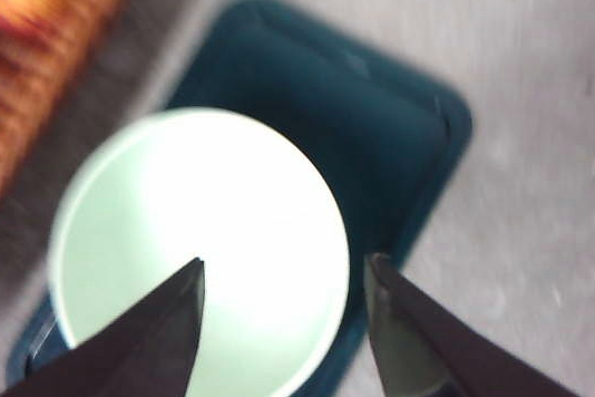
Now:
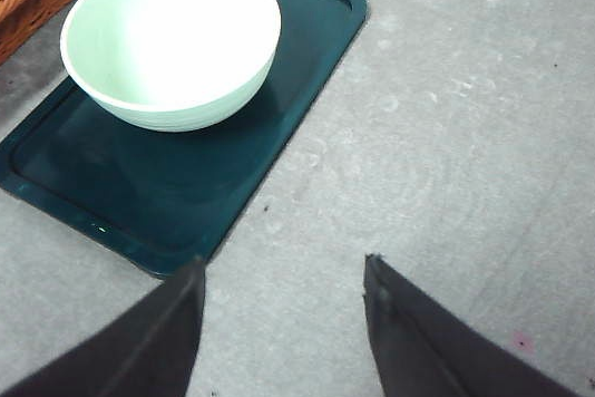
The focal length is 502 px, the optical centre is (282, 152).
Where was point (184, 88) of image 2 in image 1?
[220, 269]
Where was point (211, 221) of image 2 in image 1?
out of view
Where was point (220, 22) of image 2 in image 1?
[262, 200]
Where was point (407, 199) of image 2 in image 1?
out of view
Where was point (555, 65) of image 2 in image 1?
out of view
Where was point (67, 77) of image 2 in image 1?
hidden
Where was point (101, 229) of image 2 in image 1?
out of view
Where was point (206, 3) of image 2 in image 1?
[242, 176]
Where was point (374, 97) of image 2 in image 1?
[473, 289]
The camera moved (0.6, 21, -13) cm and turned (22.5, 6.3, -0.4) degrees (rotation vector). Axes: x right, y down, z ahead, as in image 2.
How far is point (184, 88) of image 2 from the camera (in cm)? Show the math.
In image 1: (220, 269)
Lens distortion: small
Corrected for the turn = (220, 269) rotated by (-22.5, -6.3, 0.4) degrees = (142, 517)
Disparity in y = 517 - 88 = 429 px
Pixels from centre = 517 - 152 = 365 px
Depth = (focal length * move down - pixels from centre * move ahead) / disparity = (502 * 21 - 365 * (-13)) / 429 = (10542 - (-4745)) / 429 = 15287 / 429 = 35.6 cm
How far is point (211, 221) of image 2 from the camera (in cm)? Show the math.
In image 1: out of view, so can't triangulate
Depth ≈ 30.3 cm
